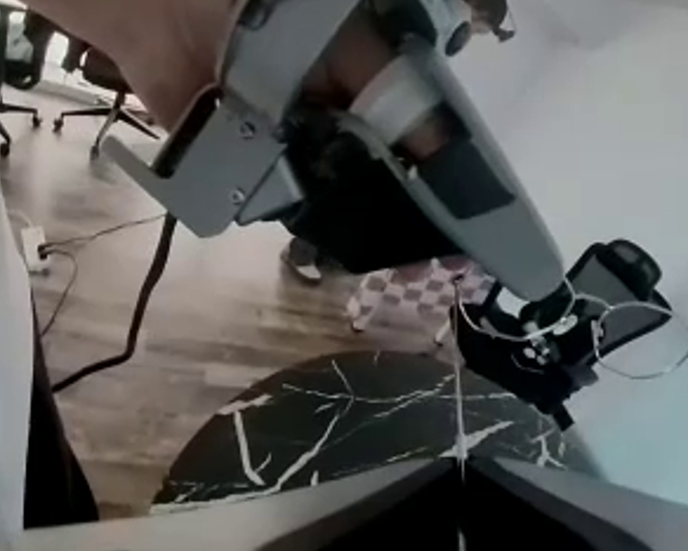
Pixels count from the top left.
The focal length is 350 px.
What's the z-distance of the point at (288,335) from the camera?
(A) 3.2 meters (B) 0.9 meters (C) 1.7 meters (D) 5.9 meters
(C) 1.7 meters
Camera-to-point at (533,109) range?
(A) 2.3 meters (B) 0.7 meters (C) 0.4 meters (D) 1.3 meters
(A) 2.3 meters
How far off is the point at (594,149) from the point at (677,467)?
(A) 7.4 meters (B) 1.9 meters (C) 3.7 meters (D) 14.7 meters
(B) 1.9 meters
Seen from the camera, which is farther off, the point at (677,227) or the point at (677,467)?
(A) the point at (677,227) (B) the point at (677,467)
(A) the point at (677,227)
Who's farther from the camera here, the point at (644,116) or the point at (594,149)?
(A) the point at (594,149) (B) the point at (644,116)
(A) the point at (594,149)
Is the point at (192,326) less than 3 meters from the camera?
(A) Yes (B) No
(A) Yes
